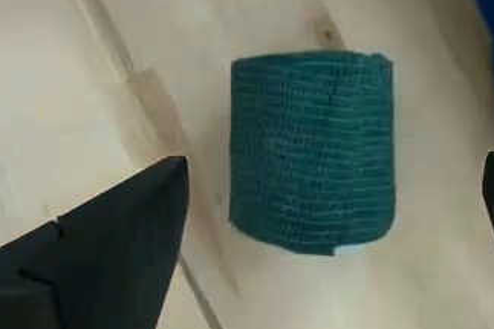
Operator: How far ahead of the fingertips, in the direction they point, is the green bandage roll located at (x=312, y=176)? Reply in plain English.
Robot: The approach-axis offset between the TCP and the green bandage roll located at (x=312, y=176) is 0.014m.
